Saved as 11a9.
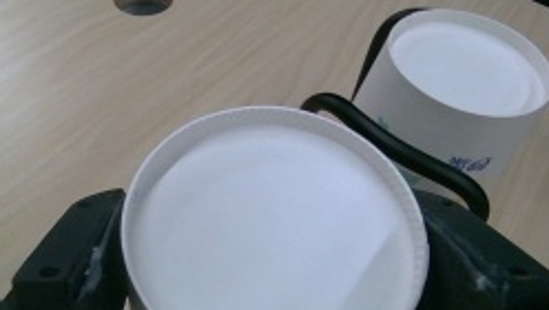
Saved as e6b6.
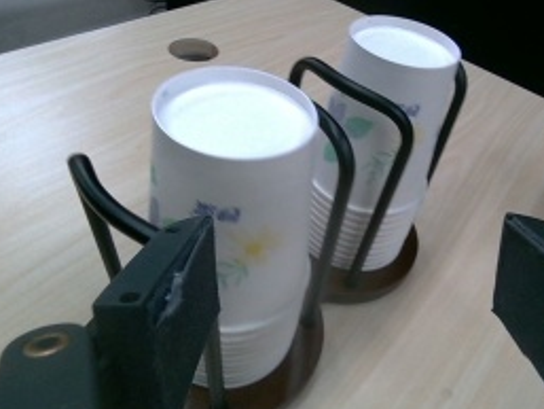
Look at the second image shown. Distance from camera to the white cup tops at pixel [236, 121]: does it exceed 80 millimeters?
yes
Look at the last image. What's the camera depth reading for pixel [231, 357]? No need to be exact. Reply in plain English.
Pixel [231, 357] is at a depth of 199 millimeters.
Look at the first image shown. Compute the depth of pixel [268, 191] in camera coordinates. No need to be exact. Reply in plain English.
Pixel [268, 191] has a depth from the camera of 92 millimeters.
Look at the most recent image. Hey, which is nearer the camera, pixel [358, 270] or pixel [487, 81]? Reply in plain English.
Comparing how far pixel [358, 270] and pixel [487, 81] are from the camera, the nearer is pixel [358, 270].
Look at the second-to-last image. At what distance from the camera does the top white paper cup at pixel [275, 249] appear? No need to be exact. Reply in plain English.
The estimated depth of the top white paper cup at pixel [275, 249] from the camera is 85 millimeters.
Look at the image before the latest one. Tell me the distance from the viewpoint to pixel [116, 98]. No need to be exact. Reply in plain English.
The photo places pixel [116, 98] at a depth of 324 millimeters.
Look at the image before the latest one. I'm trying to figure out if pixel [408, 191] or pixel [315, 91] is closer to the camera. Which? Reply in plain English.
In the depth comparison of pixel [408, 191] and pixel [315, 91], the closer one is pixel [408, 191].
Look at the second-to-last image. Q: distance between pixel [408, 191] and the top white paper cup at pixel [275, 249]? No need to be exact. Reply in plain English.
Pixel [408, 191] and the top white paper cup at pixel [275, 249] sit about 27 millimeters from each other.
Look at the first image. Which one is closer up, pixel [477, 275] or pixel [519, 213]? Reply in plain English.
Of pixel [519, 213] and pixel [477, 275], the one nearer the lens is pixel [477, 275].
